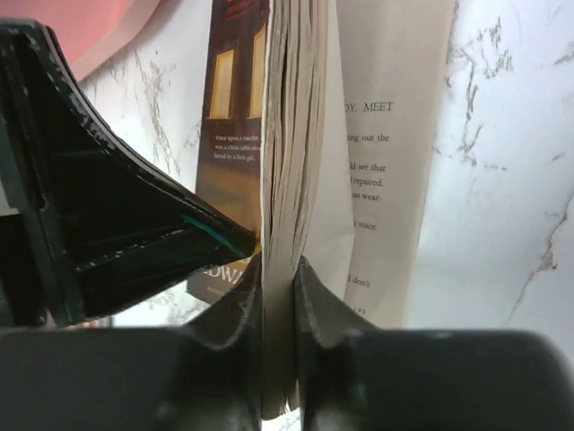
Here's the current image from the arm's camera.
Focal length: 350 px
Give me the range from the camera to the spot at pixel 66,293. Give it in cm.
approx. 12.0cm
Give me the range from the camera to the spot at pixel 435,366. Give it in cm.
approx. 3.2cm
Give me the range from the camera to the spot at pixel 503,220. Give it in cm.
approx. 12.6cm
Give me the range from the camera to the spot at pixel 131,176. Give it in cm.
approx. 12.6cm
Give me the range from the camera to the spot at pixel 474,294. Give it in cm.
approx. 13.2cm
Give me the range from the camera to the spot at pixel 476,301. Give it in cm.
approx. 13.2cm
